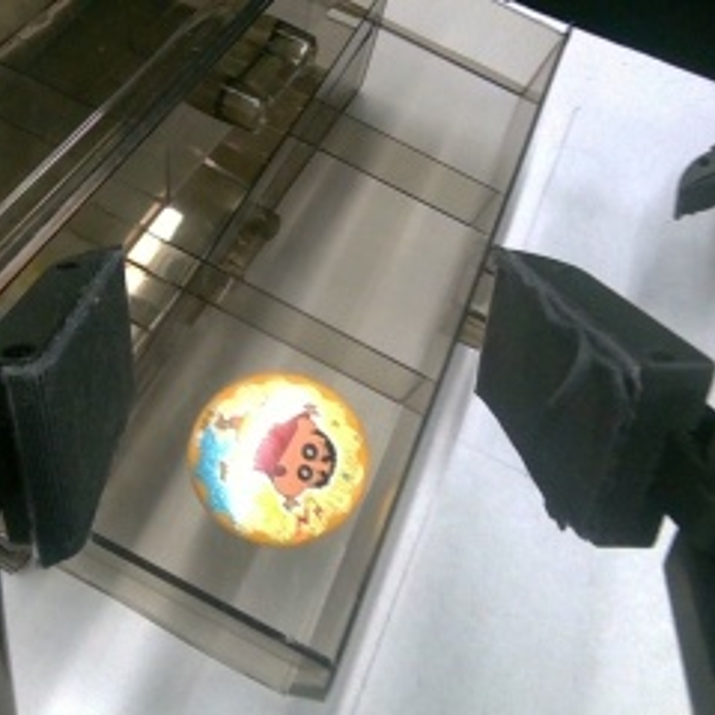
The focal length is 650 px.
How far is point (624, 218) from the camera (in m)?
0.273
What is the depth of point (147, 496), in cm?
19.1
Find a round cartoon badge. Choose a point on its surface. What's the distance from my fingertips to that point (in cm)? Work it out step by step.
Where the fingertips would meet: at (293, 329), depth: about 10.8 cm
Round cartoon badge: at (275, 454), depth: about 15.6 cm
Ahead = object depth - fingertip depth = 15.6 - 10.8 = 4.8 cm
Right of the fingertips: about -0.2 cm
Down from the fingertips: about 2.8 cm
Straight-line distance = sqrt(ahead^2 + right^2 + down^2) = sqrt(4.8^2 + (-0.2)^2 + 2.8^2) = 5.6 cm
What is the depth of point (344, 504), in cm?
15.2
